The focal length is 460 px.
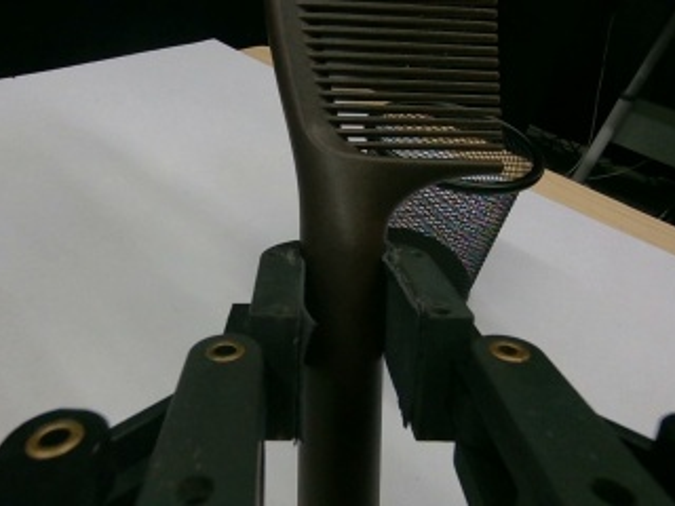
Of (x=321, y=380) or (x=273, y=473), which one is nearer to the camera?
(x=321, y=380)

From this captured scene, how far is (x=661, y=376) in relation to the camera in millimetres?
271

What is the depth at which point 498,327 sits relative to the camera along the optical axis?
27.7 cm

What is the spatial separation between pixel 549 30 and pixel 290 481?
1.676m

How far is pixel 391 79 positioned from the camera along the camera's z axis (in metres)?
0.085

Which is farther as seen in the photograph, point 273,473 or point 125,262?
point 125,262

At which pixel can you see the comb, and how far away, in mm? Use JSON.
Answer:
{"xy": [353, 211], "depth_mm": 81}

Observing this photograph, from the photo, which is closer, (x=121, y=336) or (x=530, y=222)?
(x=121, y=336)

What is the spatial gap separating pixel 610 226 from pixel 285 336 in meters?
0.425

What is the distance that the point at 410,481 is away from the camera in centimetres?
20.0

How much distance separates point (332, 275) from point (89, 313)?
8.03 inches

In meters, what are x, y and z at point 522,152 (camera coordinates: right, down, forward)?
(0.095, -0.052, 0.244)

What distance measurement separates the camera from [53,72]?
0.436 metres

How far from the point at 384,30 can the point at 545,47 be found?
1.684m

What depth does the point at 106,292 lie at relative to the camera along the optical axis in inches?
9.75

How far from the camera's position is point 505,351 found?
6.7 cm

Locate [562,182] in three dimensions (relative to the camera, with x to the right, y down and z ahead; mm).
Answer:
(218, -69, 463)

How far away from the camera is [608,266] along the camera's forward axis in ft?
1.118
